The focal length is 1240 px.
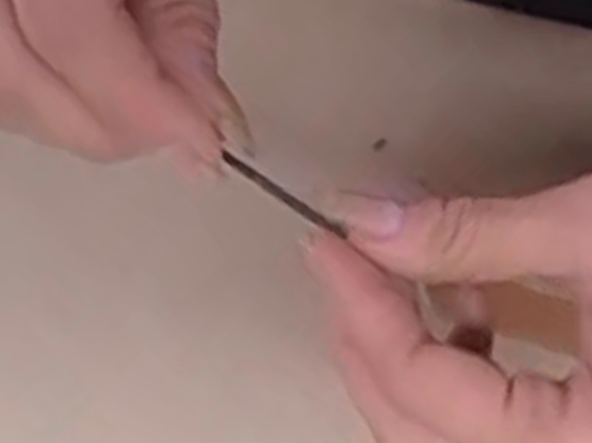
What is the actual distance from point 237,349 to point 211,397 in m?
0.017

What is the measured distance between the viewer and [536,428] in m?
0.227

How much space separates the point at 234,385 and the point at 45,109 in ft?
0.511

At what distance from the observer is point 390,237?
0.255 meters

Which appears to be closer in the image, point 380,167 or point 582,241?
point 582,241

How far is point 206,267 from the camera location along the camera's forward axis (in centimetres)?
38.4

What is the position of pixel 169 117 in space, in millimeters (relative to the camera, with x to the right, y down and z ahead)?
(-24, -19, 235)

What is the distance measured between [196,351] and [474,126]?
114 millimetres

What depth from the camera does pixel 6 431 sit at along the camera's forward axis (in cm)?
37.9

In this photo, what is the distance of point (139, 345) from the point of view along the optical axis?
0.383 metres

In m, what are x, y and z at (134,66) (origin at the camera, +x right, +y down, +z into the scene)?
(-0.029, -0.028, 0.230)

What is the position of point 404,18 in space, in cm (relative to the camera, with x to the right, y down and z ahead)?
(3.5, -6.6, 40.9)

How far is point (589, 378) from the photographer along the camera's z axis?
22.9 cm

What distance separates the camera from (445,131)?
0.399 meters

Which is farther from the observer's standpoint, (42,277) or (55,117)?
(42,277)

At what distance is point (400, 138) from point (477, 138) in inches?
0.98

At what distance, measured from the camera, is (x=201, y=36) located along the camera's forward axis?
0.254 meters

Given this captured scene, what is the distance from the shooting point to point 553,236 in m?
0.244

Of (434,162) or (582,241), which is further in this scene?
(434,162)

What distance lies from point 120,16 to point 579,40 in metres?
0.222

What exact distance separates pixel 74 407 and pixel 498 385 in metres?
0.183
